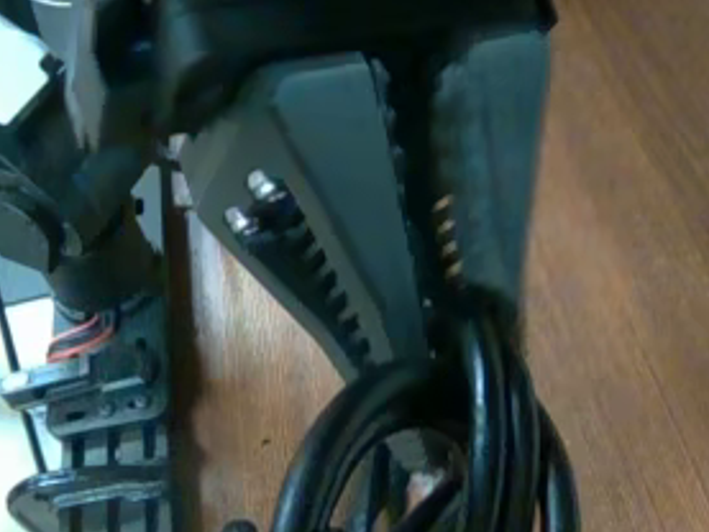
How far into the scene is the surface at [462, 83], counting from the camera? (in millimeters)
About 153 millimeters.
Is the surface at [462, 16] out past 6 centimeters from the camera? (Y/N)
Y.
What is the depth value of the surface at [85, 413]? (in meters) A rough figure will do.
About 0.44 meters.
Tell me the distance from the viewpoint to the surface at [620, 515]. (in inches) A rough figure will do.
About 16 inches.
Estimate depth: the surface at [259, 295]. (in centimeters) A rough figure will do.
About 51 centimeters.
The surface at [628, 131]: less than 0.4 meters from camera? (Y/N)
N.
